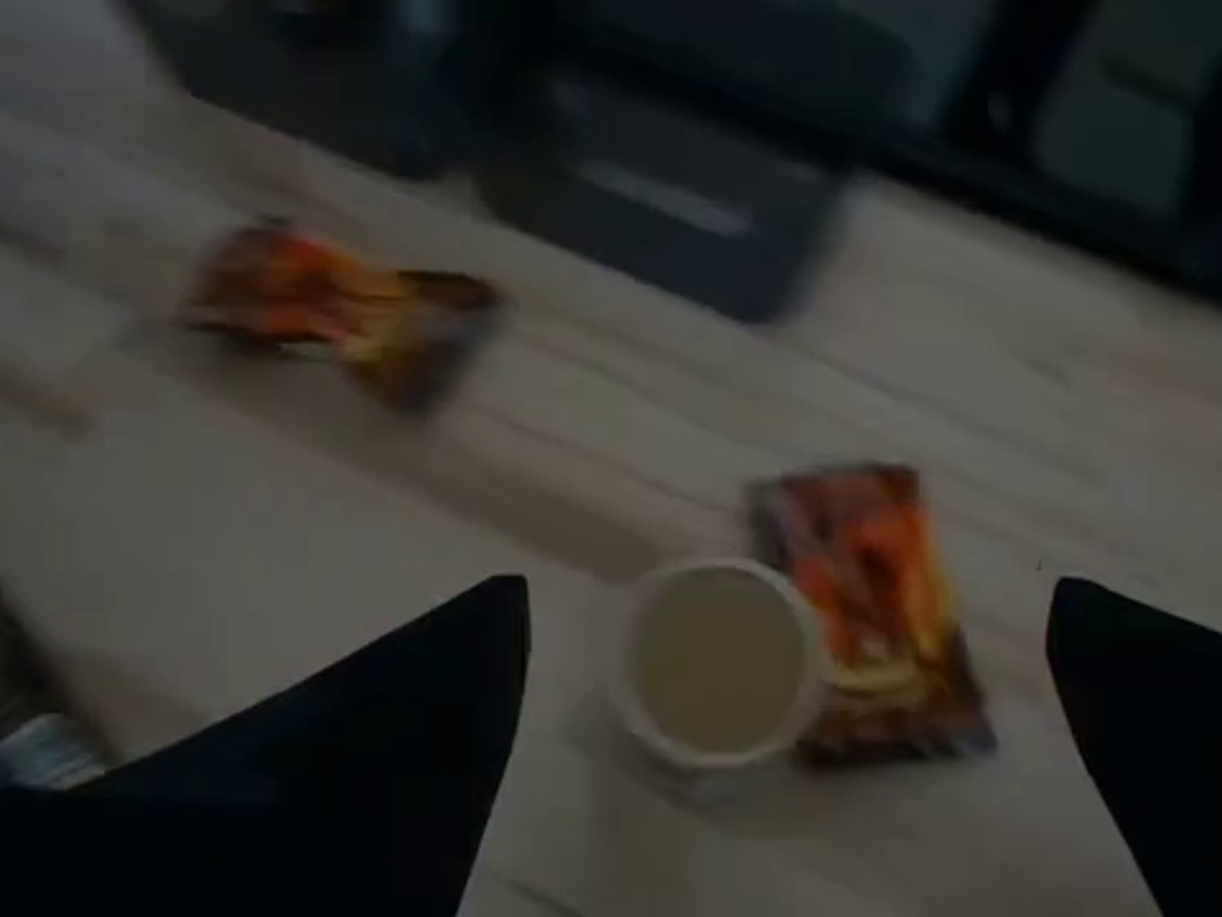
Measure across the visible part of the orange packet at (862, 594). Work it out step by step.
Physical size ~ 12.3 cm
Endpoints: (833, 465), (900, 761)
Size in pixels = sqrt((900 - 833)**2 + (761 - 465)**2) = 303 px
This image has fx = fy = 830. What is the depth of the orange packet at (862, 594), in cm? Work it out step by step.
Depth = focal length * physical size / size in pixels = 830 * 12.3 / 303 = 33.7 cm
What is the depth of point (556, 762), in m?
0.313
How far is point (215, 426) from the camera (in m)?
0.364
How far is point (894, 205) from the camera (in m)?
0.454
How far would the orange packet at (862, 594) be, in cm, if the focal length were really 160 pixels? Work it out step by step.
Depth = focal length * physical size / size in pixels = 160 * 12.3 / 303 = 6.5 cm
